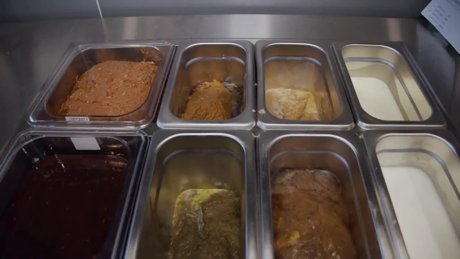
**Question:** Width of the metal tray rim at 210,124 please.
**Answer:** roughly 12.4 cm

